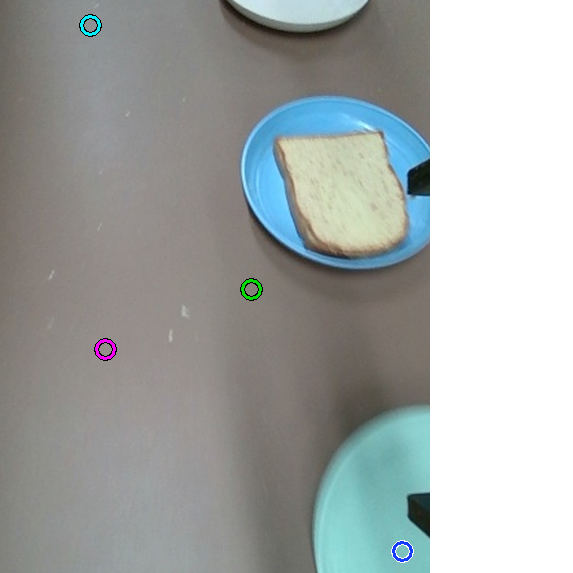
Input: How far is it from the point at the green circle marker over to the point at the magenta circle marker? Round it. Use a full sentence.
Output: The real-world distance between the point at the green circle marker and the point at the magenta circle marker is approximately 14 cm.
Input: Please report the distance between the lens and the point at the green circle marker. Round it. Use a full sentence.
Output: The distance from the camera to the point at the green circle marker is 45 cm.
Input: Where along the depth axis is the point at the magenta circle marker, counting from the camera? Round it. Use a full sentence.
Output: In camera coordinates, the point at the magenta circle marker has a depth of 41 cm.
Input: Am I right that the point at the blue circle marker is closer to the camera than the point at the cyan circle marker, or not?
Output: Yes
